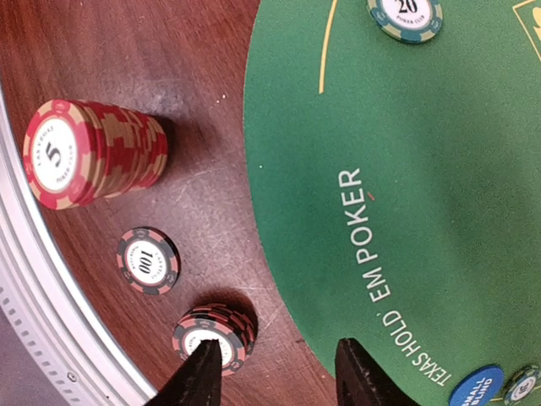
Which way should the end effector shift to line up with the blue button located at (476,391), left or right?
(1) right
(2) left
(1) right
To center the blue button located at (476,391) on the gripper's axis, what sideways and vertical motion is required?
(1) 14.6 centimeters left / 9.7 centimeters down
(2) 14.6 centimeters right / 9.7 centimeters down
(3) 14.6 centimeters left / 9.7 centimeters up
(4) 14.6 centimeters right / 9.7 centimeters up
(2) 14.6 centimeters right / 9.7 centimeters down
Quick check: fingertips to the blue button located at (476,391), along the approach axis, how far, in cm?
1.1 centimeters.
